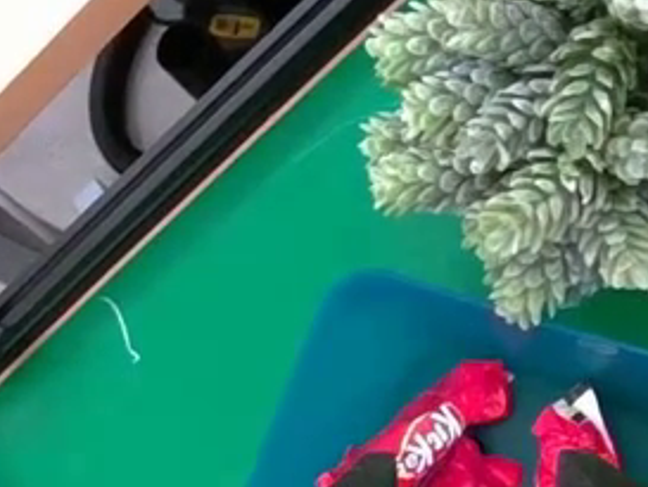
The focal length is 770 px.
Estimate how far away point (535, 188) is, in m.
0.19
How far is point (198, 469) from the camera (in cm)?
33.4
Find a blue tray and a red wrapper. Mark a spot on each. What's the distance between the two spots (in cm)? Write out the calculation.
Blue tray: pixel (395, 333), depth: about 28.6 cm
Red wrapper: pixel (468, 400), depth: about 27.6 cm
Difference across the image: about 3.6 cm
Depth difference = 28.6 - 27.6 = 1.0 cm
Distance = sqrt(difference across the image^2 + depth difference^2) = sqrt(3.6^2 + 1.0^2) = 3.7 cm
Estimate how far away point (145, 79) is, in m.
1.44
